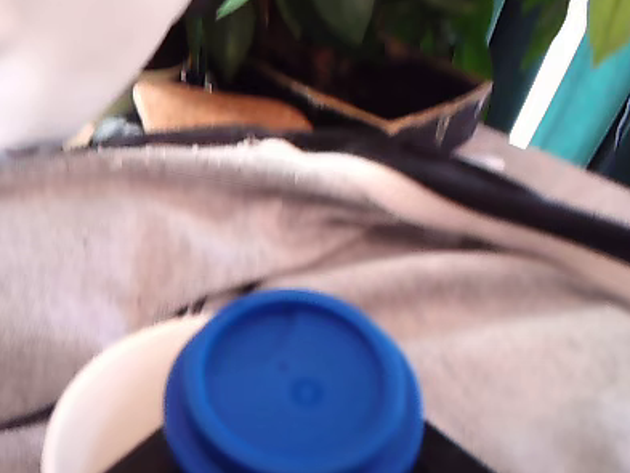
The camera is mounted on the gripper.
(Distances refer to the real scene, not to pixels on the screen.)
(1) Please determine how far apart the point at [467, 420] and the point at [47, 5] are.
Solution: 20.7 cm.
(2) Order the point at [233, 218] and the point at [56, 270] by distance to the camera: which is closest?
Solution: The point at [56, 270].
(3) Is the distance from the camera to the point at [12, 372] smaller than the distance from the camera to the point at [241, 178]? Reply YES or NO.
Solution: YES.
